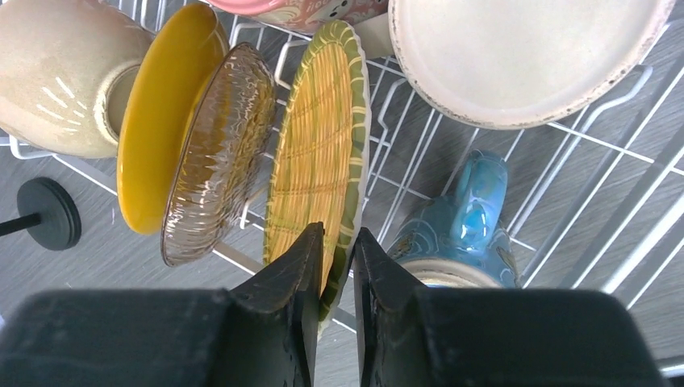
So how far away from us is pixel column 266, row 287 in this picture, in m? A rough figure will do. 0.08 meters
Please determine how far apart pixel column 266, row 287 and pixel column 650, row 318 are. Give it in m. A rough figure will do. 0.34 meters
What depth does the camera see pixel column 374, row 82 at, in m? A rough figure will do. 0.27 meters
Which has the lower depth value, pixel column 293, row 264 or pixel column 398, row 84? pixel column 293, row 264
